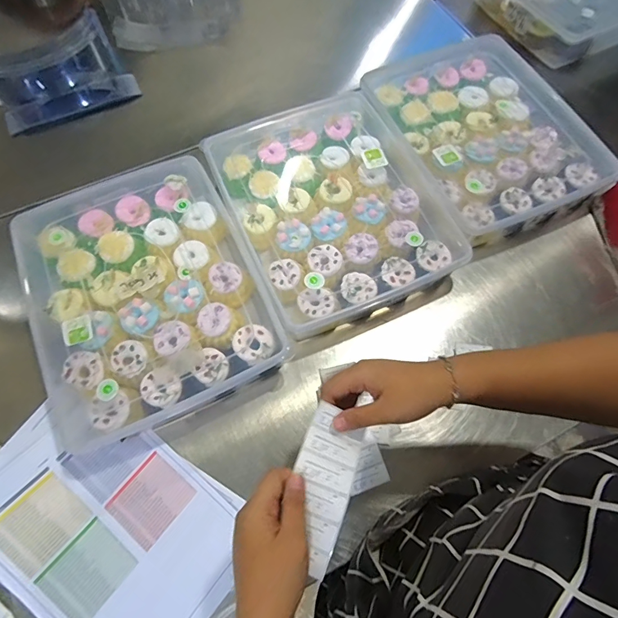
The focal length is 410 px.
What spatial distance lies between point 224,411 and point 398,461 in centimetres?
29.9

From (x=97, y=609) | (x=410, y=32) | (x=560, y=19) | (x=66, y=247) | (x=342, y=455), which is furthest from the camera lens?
(x=410, y=32)

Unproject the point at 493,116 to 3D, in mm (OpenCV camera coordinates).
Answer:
(311, -324, 682)

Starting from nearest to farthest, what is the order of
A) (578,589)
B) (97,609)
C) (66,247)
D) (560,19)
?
1. (578,589)
2. (97,609)
3. (66,247)
4. (560,19)

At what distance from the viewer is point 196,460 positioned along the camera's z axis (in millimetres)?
514

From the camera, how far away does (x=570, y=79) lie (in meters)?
0.855

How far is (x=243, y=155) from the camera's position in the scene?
652 millimetres

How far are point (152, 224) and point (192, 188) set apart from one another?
90mm

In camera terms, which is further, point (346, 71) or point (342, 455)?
point (346, 71)

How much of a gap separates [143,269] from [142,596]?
0.392 m

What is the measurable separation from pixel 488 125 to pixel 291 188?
35.6cm

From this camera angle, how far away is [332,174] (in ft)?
2.085

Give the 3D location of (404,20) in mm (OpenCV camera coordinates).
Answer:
(216, -650, 913)

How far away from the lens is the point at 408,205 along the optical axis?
61.1 cm

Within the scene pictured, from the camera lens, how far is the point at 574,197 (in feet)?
2.019

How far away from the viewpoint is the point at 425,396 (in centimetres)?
35.3

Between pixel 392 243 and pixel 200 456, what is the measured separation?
39.1 centimetres

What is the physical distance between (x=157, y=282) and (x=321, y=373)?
9.93 inches

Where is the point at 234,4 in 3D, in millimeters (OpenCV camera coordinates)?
(-157, -644, 857)

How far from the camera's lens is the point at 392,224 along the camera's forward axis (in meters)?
0.601

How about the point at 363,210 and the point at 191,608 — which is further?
the point at 363,210

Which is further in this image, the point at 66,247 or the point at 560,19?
the point at 560,19

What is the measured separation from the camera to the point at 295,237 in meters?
0.568
